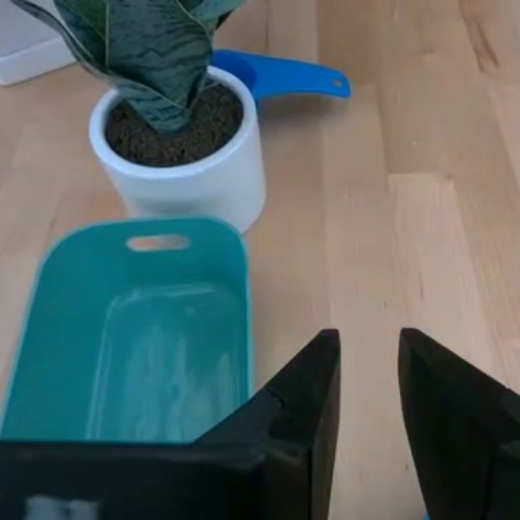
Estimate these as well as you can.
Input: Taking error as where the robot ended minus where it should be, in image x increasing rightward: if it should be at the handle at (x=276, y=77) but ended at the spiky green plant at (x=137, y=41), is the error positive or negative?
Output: Negative
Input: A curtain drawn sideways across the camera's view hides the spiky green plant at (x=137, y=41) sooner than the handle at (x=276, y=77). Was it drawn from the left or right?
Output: Left
